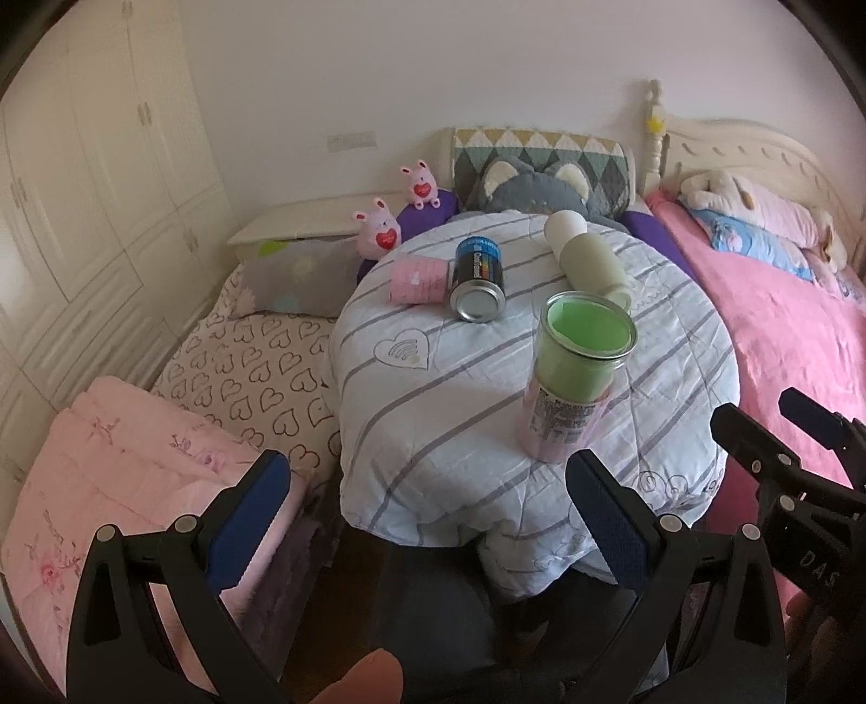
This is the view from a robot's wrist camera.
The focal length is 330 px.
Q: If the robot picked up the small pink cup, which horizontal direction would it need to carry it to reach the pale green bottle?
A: right
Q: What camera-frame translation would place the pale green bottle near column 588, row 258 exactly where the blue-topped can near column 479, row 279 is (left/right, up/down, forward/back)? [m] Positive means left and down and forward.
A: [+0.143, +0.039, -0.013]
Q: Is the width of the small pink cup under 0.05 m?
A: Nope
